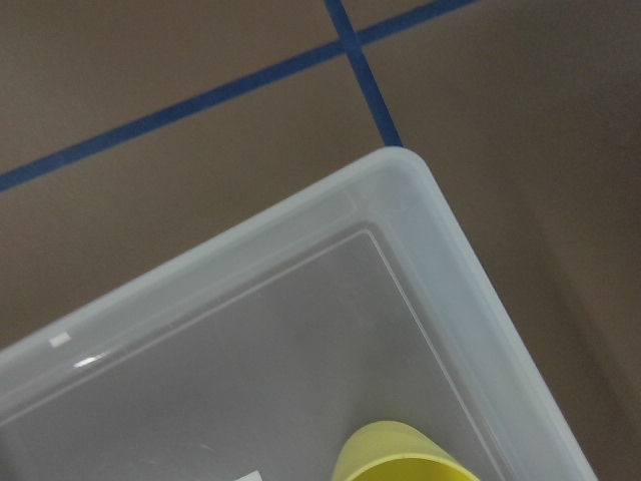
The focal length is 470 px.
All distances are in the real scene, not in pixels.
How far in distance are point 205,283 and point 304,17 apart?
0.562ft

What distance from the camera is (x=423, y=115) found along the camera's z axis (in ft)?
0.92

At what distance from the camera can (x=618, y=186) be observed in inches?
10.78

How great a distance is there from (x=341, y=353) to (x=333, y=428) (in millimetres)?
42

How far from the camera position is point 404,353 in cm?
26.5

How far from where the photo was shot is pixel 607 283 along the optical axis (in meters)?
0.27

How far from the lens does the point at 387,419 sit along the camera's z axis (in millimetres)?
261

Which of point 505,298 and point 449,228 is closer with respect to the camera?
point 449,228

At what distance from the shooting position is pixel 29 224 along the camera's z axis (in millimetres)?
276

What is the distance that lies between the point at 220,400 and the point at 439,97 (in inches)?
8.59

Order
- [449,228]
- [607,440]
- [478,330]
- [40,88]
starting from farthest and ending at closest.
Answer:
[40,88]
[607,440]
[478,330]
[449,228]

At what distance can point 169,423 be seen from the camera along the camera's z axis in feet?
0.86

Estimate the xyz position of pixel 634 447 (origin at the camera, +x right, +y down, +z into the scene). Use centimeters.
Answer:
(17.6, 11.5, 26.0)

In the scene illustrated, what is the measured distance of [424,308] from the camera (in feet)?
0.87

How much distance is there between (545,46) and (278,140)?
0.17 meters

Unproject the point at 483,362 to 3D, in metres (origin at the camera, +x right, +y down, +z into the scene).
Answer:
(0.081, 0.060, 0.234)

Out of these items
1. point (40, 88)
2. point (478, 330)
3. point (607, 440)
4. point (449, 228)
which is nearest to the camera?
point (449, 228)

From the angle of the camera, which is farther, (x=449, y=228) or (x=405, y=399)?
(x=405, y=399)

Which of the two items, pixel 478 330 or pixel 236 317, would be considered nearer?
pixel 478 330

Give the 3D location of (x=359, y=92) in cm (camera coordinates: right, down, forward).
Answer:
(2.3, -9.1, 28.1)

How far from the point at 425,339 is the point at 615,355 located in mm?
109

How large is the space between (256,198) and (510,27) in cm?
18.6

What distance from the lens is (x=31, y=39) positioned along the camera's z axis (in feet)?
0.94
